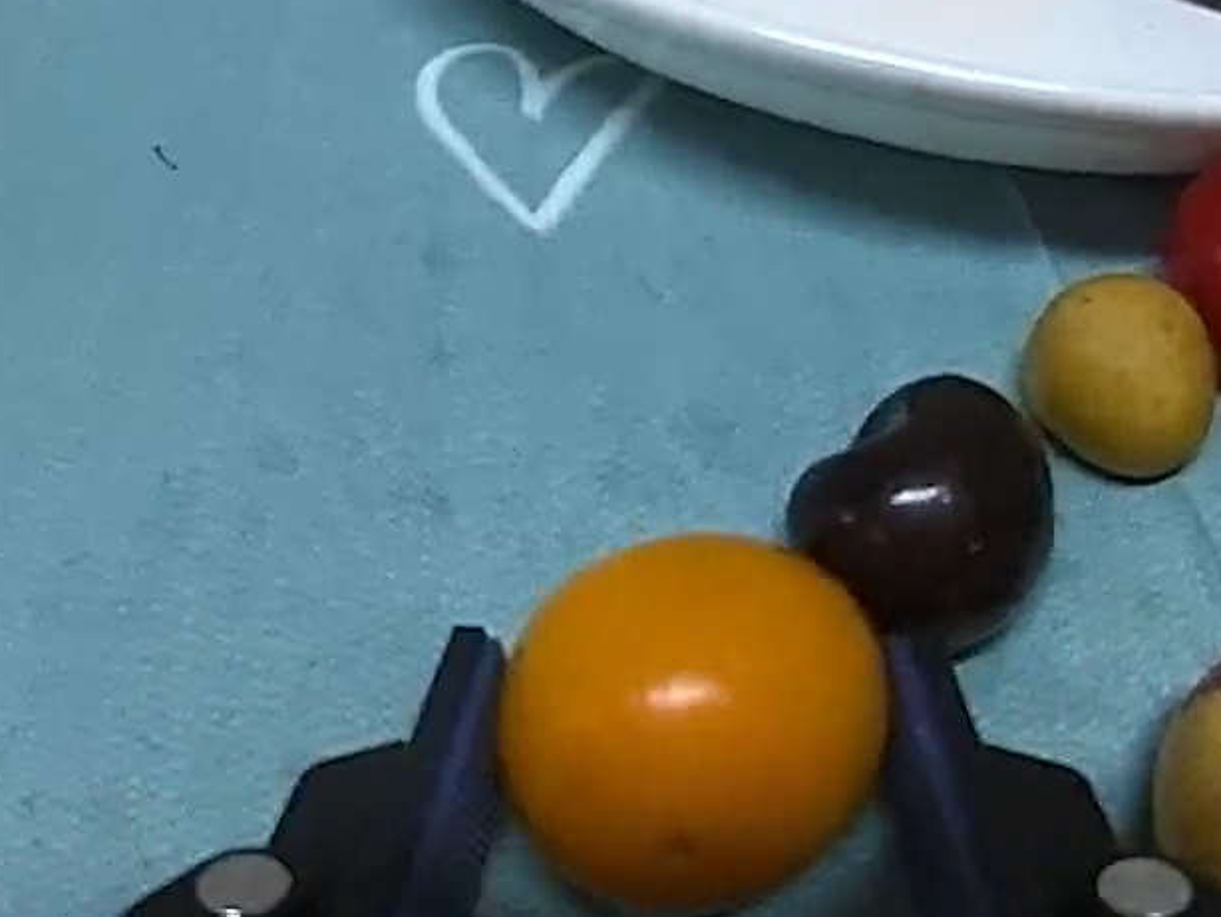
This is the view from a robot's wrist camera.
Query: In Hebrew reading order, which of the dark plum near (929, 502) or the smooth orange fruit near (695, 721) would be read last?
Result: The smooth orange fruit
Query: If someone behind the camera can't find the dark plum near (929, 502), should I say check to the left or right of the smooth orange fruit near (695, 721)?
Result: Right
